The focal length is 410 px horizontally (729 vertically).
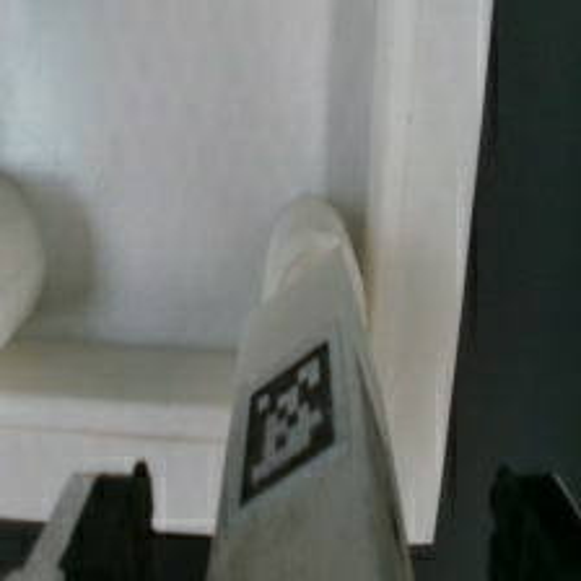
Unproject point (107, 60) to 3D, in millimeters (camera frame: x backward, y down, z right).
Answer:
(-135, -42, -61)

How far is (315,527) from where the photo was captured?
65mm

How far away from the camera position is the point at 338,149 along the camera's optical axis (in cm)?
14.0

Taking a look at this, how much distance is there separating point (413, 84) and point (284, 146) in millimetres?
46

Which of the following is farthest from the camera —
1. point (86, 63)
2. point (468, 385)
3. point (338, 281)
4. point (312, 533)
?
point (468, 385)

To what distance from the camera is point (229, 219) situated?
0.145 meters

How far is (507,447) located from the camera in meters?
0.166

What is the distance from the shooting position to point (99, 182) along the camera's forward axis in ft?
0.467

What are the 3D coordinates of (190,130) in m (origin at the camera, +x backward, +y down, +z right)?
(-0.139, -0.030, -0.035)

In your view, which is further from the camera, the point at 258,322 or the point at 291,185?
the point at 291,185

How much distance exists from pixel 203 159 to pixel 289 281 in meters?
0.043

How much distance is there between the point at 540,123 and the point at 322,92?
76 millimetres

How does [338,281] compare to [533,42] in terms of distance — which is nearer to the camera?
[338,281]

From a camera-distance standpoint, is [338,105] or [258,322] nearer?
[258,322]

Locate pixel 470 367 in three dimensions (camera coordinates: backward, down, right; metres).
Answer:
(-0.159, 0.018, 0.068)

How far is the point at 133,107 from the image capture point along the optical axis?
0.452ft

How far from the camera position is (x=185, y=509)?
0.456 ft

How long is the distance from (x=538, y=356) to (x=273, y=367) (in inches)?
4.64

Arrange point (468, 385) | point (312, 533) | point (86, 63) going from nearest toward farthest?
point (312, 533) < point (86, 63) < point (468, 385)

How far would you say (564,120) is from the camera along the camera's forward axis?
14.2cm

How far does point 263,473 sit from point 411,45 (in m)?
0.076

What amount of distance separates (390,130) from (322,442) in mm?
62

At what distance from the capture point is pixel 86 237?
0.146m
